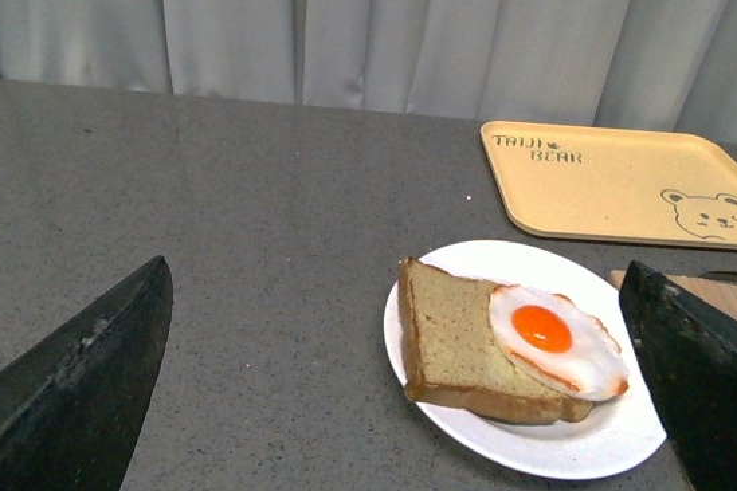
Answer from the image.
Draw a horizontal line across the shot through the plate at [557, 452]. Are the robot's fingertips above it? yes
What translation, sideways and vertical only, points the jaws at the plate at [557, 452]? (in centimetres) right by 12.1 cm, down by 24.2 cm
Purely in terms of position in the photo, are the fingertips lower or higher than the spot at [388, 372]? higher
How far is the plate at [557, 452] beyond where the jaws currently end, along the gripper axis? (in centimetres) 11.8 cm
